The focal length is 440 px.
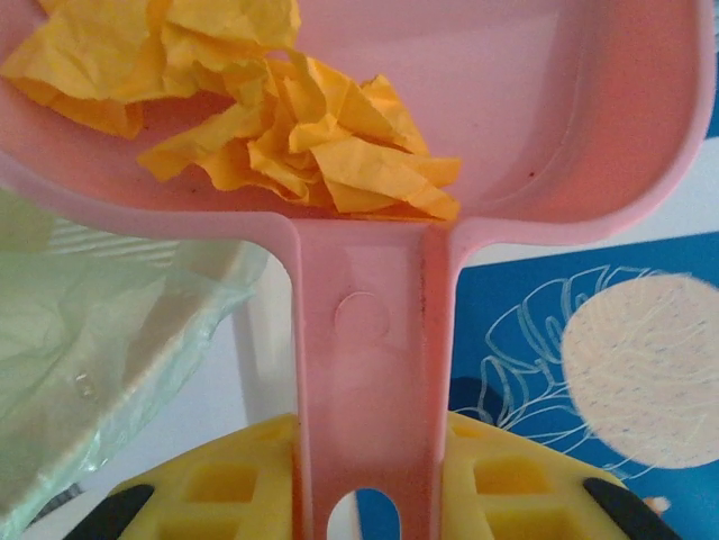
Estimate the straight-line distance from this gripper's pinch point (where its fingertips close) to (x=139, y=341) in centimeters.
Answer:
6.8

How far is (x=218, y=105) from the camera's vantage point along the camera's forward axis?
0.323 feet

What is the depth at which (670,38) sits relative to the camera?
0.096m

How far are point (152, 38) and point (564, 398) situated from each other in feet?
2.053

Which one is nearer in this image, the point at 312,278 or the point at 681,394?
the point at 312,278

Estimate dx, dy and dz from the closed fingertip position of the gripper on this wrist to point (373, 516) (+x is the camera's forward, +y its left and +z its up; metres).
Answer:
(0.575, -0.019, -0.342)

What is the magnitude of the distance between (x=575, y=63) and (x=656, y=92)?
0.083 ft

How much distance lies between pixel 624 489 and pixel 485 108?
3.49 inches

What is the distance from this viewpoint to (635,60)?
0.337 feet

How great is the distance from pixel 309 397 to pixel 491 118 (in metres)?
0.084

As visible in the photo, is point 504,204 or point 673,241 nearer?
point 504,204

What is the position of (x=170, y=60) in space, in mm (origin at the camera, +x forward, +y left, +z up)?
(87, 38, 42)

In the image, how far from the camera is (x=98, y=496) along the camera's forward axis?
0.414 metres

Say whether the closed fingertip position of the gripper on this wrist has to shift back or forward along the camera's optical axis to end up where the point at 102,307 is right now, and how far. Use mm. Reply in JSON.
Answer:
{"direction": "forward", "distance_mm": 26}

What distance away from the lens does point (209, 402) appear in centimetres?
58.2

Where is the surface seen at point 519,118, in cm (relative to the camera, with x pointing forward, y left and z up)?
(11.4, -4.1, 3.9)

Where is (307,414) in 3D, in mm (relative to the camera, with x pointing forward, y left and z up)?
(73, 9, -24)

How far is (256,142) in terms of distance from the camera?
0.090 meters

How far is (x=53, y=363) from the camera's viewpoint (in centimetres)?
10.4

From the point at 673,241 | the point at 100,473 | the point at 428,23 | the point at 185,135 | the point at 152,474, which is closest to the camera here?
the point at 152,474

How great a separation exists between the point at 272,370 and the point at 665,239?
1.913 feet

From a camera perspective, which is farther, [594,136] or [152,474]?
[594,136]

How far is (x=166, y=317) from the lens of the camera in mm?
125

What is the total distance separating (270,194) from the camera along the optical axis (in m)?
0.098

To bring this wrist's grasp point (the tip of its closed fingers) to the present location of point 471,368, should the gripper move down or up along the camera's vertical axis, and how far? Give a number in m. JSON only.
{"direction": "down", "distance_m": 0.105}

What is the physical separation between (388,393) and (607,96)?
0.092 m

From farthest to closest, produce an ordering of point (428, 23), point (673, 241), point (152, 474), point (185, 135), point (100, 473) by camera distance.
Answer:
1. point (673, 241)
2. point (100, 473)
3. point (428, 23)
4. point (185, 135)
5. point (152, 474)
